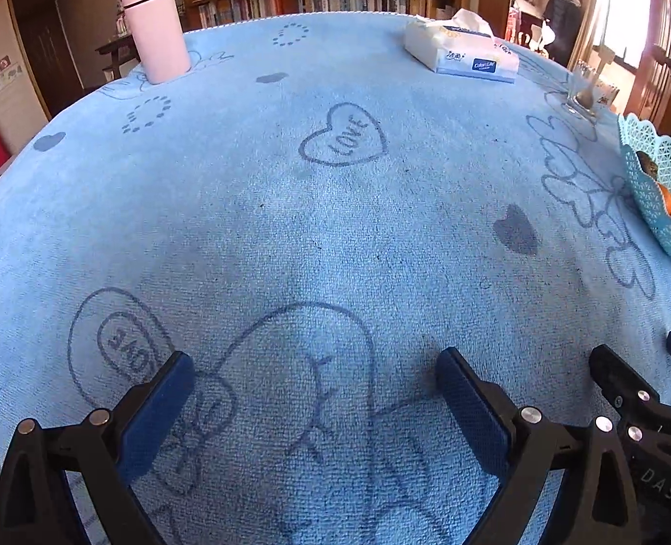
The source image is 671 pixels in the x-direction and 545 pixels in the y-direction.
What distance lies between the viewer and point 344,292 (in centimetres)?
12.8

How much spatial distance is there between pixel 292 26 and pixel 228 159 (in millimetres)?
330

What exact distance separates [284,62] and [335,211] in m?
0.240

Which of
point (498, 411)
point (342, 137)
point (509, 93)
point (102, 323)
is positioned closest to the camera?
point (498, 411)

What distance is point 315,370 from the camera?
0.358ft

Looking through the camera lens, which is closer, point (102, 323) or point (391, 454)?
point (391, 454)

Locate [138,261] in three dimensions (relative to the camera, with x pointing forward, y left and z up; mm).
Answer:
(133, 101, 5)

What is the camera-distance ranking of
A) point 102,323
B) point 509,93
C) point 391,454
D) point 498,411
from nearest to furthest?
point 498,411, point 391,454, point 102,323, point 509,93

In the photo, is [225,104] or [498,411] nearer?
[498,411]

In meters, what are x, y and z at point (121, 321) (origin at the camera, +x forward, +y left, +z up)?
(0.115, 0.100, -0.024)

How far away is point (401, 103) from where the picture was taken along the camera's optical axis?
217 mm

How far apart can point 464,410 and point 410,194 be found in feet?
0.383

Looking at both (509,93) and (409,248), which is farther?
(509,93)

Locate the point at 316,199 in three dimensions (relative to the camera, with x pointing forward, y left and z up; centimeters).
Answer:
(15.8, 1.0, 3.9)

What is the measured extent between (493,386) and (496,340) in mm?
39

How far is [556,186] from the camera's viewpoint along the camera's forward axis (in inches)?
6.81

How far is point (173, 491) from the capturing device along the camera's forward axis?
77 mm

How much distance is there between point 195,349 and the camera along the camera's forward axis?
4.38 inches

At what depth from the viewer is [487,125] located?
208 millimetres

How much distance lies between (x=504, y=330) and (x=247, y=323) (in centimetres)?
11.2

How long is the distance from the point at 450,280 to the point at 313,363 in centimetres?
7.2

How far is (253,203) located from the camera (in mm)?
155

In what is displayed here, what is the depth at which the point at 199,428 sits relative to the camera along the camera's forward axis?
0.307 feet
